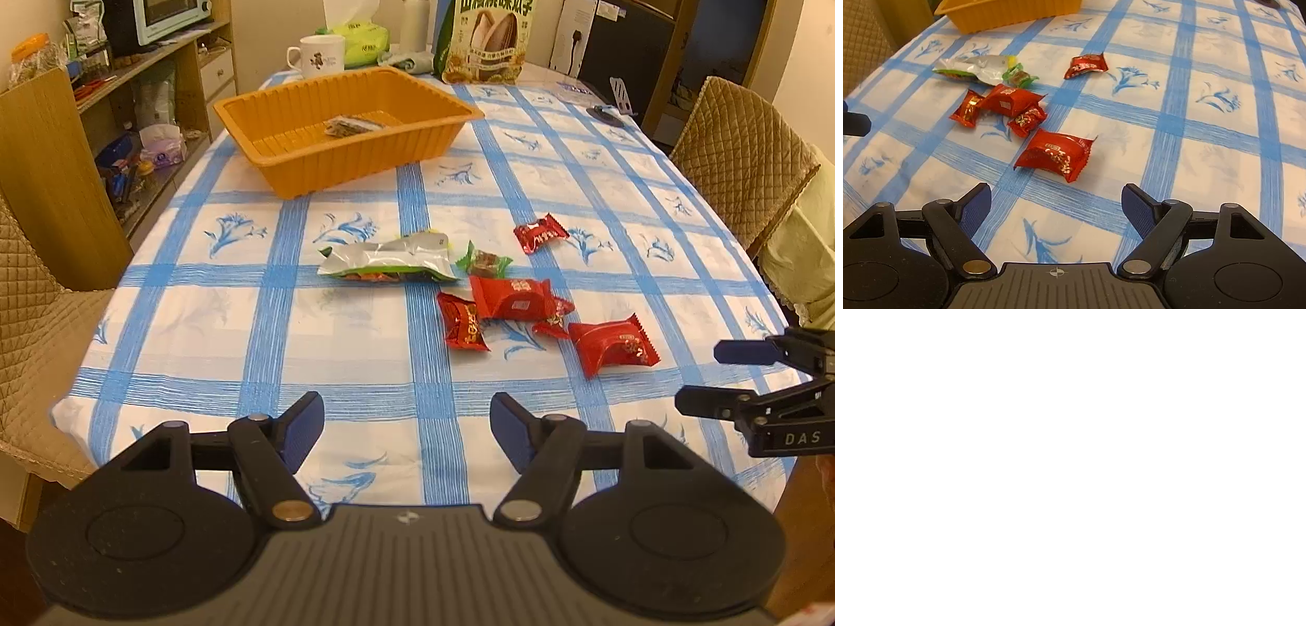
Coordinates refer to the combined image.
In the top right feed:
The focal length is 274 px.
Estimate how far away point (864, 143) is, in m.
0.30
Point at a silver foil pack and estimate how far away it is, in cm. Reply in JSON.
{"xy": [975, 67], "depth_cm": 34.6}
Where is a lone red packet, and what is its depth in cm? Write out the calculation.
Position in the image: (1086, 64)
Endpoints: (1068, 68), (1105, 60)
Size in the image = √((1105 - 1068)² + (68 - 60)²) = 38 px
Real size ≈ 4.6 cm
Depth = focal length × real size / size in the image = 274 × 4.6 / 38 = 33.2 cm
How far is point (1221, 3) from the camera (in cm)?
45.0
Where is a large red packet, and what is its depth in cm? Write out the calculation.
Position in the image: (1055, 154)
Endpoints: (1027, 146), (1087, 163)
Size in the image = √((1087 - 1027)² + (163 - 146)²) = 62 px
Real size ≈ 5.4 cm
Depth = focal length × real size / size in the image = 274 × 5.4 / 62 = 23.9 cm
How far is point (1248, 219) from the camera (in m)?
0.07
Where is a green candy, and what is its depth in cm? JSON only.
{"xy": [1018, 77], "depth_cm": 32.4}
